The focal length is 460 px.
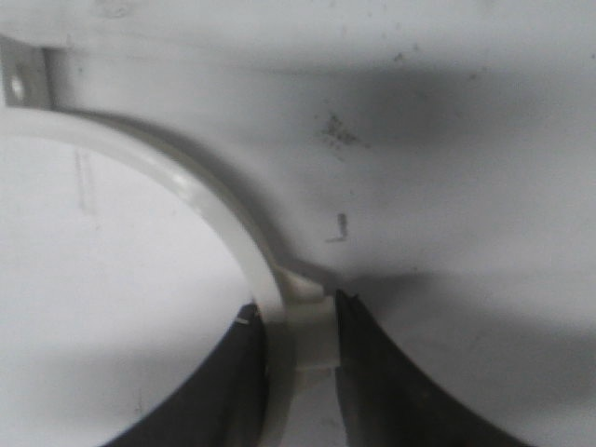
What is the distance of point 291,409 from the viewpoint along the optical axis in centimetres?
13.6

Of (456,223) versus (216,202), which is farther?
(456,223)

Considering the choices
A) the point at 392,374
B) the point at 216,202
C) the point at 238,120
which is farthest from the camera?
the point at 238,120

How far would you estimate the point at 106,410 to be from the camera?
5.24 inches

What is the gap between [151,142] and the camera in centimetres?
10.4

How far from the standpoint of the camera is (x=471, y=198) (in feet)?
0.431

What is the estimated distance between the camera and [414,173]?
5.08 inches

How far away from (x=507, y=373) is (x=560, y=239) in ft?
0.142

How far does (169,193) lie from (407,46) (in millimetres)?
75

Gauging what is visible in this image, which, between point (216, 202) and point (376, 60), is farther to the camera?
point (376, 60)

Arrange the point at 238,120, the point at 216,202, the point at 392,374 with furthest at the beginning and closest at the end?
the point at 238,120 → the point at 216,202 → the point at 392,374

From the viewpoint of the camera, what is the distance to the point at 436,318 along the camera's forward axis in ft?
0.446

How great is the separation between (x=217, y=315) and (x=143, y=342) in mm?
23

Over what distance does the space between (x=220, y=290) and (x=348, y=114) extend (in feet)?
0.196

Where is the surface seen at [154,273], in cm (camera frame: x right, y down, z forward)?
(-3.9, 1.7, 12.8)

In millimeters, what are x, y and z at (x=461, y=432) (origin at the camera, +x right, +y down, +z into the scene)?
(22, 30, 62)

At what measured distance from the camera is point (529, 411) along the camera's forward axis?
0.142 meters

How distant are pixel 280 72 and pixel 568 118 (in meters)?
0.082

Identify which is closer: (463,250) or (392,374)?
(392,374)

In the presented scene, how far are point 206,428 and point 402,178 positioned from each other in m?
0.086

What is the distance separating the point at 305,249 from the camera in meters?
0.129

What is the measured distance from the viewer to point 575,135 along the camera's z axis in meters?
0.131

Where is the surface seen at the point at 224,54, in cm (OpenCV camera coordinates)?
(-1.8, -4.1, 12.0)
